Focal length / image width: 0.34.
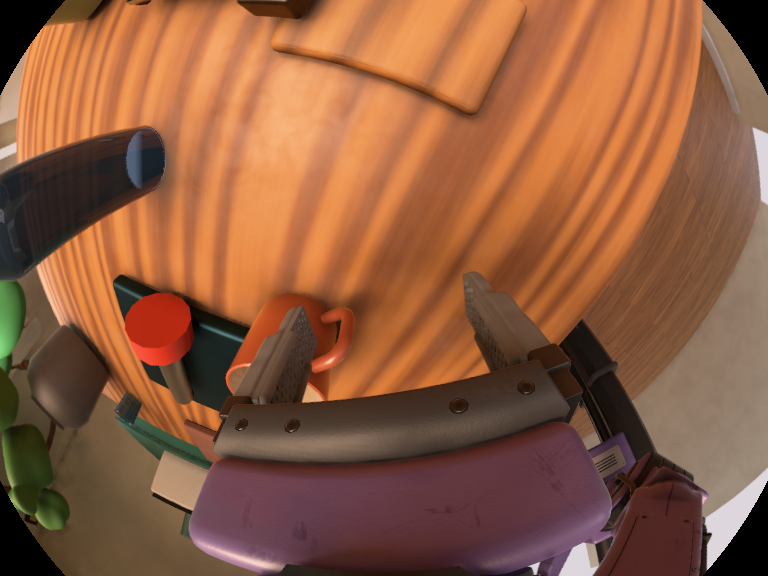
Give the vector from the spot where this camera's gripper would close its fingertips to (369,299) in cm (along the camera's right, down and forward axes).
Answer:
(-1.5, -0.2, 9.9)

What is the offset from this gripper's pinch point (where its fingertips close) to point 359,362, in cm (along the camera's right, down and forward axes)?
(-3.1, 7.7, 15.2)

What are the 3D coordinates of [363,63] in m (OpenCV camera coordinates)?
(-0.013, -0.147, 0.124)

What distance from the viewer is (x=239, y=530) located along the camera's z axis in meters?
0.03

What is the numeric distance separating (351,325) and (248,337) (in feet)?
0.30

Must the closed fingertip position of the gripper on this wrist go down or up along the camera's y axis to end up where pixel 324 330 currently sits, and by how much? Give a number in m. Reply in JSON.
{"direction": "down", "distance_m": 0.025}

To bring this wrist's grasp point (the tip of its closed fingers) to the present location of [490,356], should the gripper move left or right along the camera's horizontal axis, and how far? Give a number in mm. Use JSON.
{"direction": "right", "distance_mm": 48}

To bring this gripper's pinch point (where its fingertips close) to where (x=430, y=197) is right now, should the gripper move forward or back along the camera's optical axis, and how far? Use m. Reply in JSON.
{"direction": "forward", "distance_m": 0.043}

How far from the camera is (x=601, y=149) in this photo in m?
0.16

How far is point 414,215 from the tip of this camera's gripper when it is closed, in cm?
9.2

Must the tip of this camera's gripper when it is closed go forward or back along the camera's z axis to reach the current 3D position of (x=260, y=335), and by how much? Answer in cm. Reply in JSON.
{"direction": "forward", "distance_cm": 3.8}

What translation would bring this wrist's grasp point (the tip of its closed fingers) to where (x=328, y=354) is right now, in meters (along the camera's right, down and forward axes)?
(-0.041, 0.035, 0.029)

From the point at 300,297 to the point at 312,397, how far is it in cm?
9.8

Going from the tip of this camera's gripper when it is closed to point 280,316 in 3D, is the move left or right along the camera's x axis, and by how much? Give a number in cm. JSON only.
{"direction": "left", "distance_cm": 9.1}

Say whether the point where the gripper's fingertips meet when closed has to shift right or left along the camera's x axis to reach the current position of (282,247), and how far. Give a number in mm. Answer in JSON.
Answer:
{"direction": "left", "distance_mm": 92}

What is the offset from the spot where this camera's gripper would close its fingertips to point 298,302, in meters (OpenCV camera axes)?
(-0.080, 0.000, 0.079)

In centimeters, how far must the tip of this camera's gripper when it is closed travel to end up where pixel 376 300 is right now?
10.0

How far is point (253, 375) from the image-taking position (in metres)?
0.10

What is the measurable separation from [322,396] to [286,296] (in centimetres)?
10.2

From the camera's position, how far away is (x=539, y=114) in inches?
5.93
